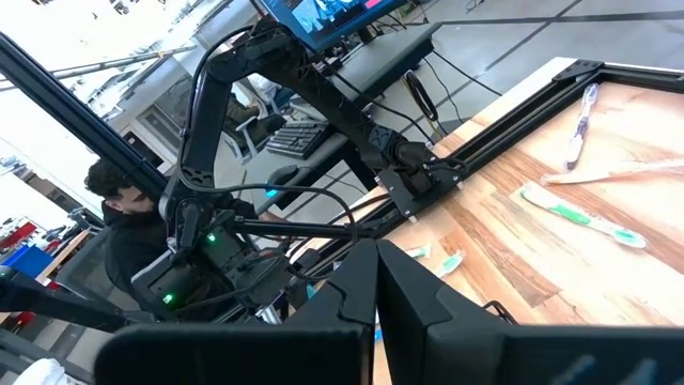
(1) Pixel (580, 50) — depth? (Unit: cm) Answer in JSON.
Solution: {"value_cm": 227.2}
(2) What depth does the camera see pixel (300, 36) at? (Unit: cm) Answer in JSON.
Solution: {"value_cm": 124.7}
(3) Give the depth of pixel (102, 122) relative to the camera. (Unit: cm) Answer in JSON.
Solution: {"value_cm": 52.8}
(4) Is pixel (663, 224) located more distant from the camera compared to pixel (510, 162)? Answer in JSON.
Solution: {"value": false}
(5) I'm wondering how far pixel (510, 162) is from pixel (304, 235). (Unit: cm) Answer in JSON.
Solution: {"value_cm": 39.3}
